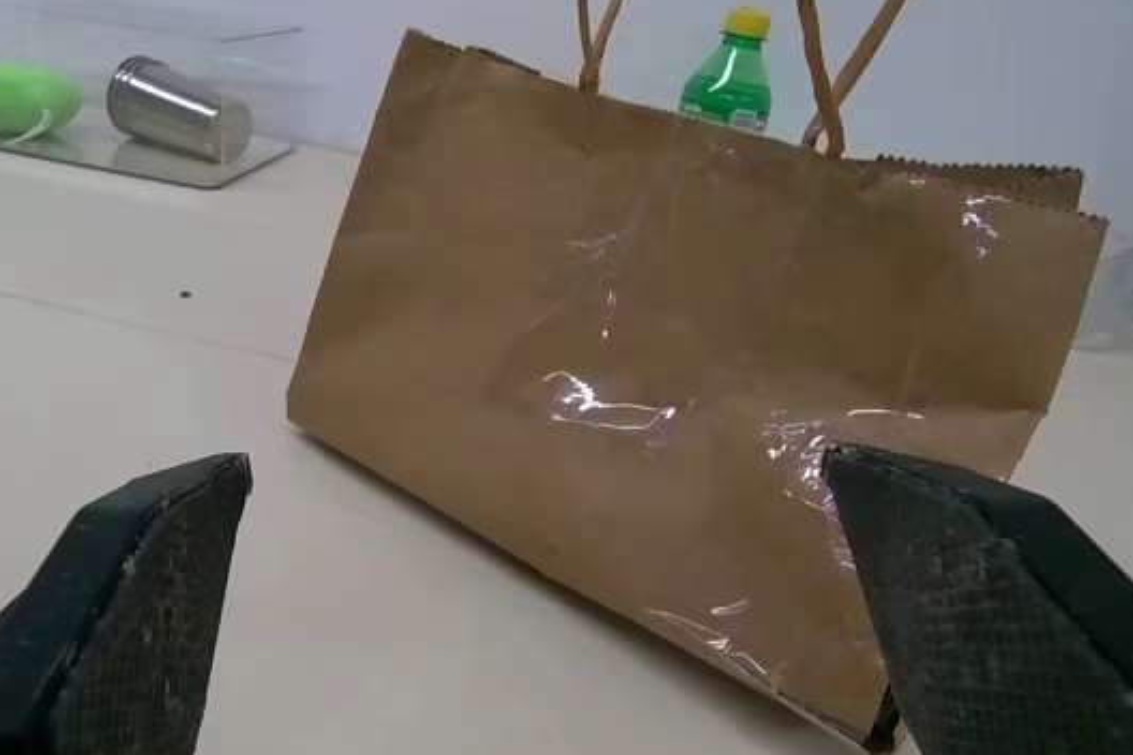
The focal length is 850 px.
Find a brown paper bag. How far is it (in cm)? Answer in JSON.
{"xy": [687, 348], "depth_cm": 23.5}
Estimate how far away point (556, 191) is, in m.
0.257
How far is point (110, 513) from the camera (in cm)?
7.8
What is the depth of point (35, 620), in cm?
6.4
